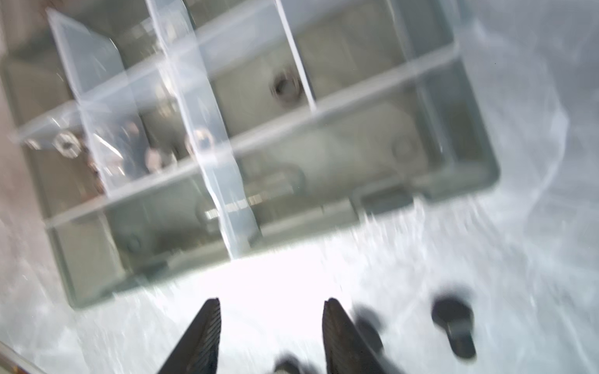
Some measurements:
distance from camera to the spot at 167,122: 209 mm.
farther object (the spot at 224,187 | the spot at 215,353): The spot at 224,187.
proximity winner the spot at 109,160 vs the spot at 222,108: The spot at 109,160.
